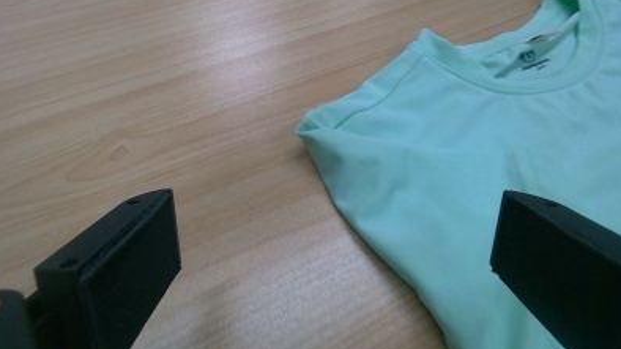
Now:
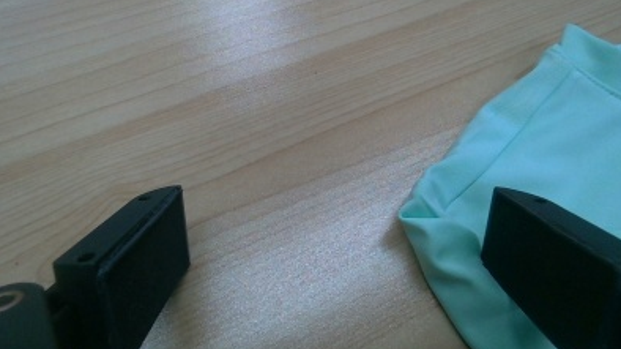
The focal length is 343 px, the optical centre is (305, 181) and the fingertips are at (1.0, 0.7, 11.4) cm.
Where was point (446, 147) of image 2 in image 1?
[335, 100]
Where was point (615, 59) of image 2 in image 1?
[448, 49]
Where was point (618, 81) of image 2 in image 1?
[451, 62]
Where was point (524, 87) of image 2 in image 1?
[391, 67]
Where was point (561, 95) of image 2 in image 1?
[416, 71]
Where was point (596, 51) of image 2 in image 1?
[438, 44]
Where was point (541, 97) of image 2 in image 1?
[402, 73]
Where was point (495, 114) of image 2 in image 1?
[373, 84]
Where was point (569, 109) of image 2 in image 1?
[420, 80]
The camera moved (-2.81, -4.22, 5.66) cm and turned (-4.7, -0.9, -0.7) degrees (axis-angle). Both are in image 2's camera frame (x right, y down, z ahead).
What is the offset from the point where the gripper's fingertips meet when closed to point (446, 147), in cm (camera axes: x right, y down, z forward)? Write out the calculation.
Match in image 1: (335, 100)
Lens distortion: small
Corrected for the turn = (335, 100) rotated by (4.7, 0.9, 0.7) degrees = (342, 70)
Shift in x = 342 - 446 = -104 px
Pixels from centre = 342 - 305 = 37 px
Depth = (focal length * move right - pixels from centre * move ahead) / shift = (343 * (-2.81) - 37 * 5.66) / (-104) = (-963.83 - 209.42) / (-104) = -1173.25 / (-104) = 11.3 cm
Right of the camera = (x - centre x) * depth / focal length = (446 - 305) * 11.3 / 343 = 4.6 cm
Down from the camera = (y - centre y) * depth / focal length = (147 - 181) * 11.3 / 343 = -1.1 cm
From the fingertips = (right, down, depth) - fingertips = (4.6, -1.1, 11.3) - (1.0, 0.7, 11.4) = (3.6, -1.8, -0.1) cm
Would closing now pinch that exact spot? no
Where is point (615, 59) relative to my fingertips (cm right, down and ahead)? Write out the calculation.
Match in image 1: (448, 49)
Lens distortion: small
Corrected for the turn = (448, 49) rotated by (4.7, 0.9, 0.7) degrees = (462, 16)
Shift in x = 462 - 615 = -153 px
Pixels from centre = 462 - 305 = 157 px
Depth = (focal length * move right - pixels from centre * move ahead) / shift = (343 * (-2.81) - 157 * 5.66) / (-153) = (-963.83 - 888.62) / (-153) = -1852.45 / (-153) = 12.1 cm
Right of the camera = (x - centre x) * depth / focal length = (615 - 305) * 12.1 / 343 = 10.9 cm
Down from the camera = (y - centre y) * depth / focal length = (59 - 181) * 12.1 / 343 = -4.3 cm
From the fingertips = (right, down, depth) - fingertips = (10.9, -4.3, 12.1) - (1.0, 0.7, 11.4) = (9.9, -5.0, 0.7) cm
Would closing now pinch that exact spot? no
